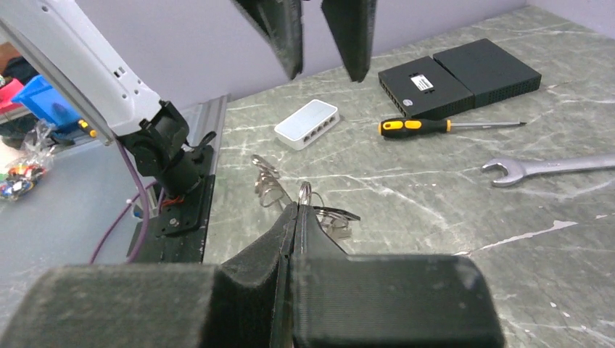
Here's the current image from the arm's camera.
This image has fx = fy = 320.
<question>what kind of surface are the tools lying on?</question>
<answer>a grey-green, marble-look surface with pale veins</answer>
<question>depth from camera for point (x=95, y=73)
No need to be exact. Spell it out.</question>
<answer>Thirty-seven centimetres.</answer>
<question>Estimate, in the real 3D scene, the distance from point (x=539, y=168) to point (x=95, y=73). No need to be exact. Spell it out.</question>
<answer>Fifty-four centimetres.</answer>
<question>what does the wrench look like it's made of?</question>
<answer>shiny silver metal</answer>
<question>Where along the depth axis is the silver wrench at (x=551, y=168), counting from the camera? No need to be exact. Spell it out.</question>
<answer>Thirty-seven centimetres.</answer>
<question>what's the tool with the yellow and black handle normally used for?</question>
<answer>it's a screwdriver, used for turning screws to tighten or loosen them.</answer>
